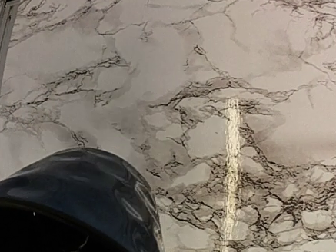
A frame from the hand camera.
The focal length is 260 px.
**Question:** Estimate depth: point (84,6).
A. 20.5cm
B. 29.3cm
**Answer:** B

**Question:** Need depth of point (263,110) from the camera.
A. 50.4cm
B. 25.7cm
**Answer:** B

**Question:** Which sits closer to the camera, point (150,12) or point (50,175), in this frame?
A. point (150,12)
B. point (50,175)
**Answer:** B

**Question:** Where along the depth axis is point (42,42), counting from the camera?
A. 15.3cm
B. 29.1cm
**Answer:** B

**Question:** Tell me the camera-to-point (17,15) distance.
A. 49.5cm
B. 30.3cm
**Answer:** B

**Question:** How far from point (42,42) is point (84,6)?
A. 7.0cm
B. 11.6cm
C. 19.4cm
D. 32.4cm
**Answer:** A

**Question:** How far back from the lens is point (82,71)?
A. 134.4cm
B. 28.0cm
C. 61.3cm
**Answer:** B

